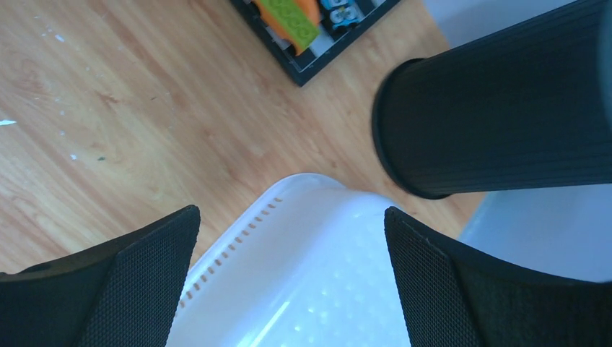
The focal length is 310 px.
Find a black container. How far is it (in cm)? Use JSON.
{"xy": [491, 113], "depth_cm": 32.6}
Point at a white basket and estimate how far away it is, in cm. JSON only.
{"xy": [289, 283], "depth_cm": 26.5}
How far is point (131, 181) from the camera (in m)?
0.346
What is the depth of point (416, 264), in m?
0.106
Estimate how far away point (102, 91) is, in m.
0.339
